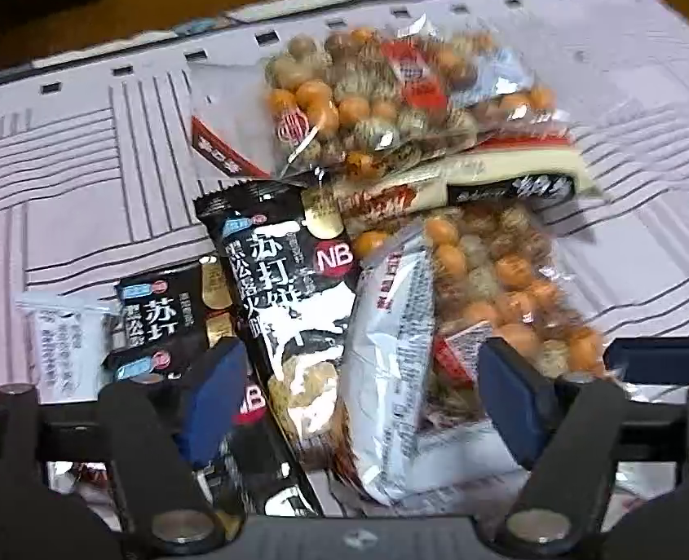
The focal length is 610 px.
Q1. Find the depth of the surface at (451, 417).
A1. approximately 23.5 centimetres

Q2. Okay, how far behind the surface at (293, 491) does the surface at (90, 6) sit?
A2. approximately 113.1 centimetres

Q3. Can you tell how far the surface at (284, 218) is from the camera?
A3. approximately 25.1 centimetres

Q4. How far does the surface at (597, 174) lie from the point of view of this shot?
A4. approximately 33.1 centimetres

Q5. The surface at (451, 417) and the surface at (293, 491): distance?
A5. approximately 7.2 centimetres

Q6. Where along the depth axis is the surface at (390, 111), counting from the camera?
A6. approximately 26.3 centimetres

